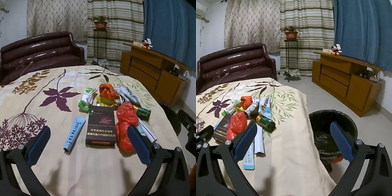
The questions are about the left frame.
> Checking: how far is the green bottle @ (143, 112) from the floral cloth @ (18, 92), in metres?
Approximately 0.432 m.
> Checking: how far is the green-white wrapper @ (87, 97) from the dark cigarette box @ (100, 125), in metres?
Approximately 0.086 m.
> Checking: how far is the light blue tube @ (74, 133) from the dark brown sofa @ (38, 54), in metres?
Approximately 2.114 m.
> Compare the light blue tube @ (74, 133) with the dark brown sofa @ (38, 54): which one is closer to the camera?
Should be the light blue tube.
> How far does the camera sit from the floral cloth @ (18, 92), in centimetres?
Approximately 30.0 cm.
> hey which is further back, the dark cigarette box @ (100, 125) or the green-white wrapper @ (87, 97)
The green-white wrapper is more distant.
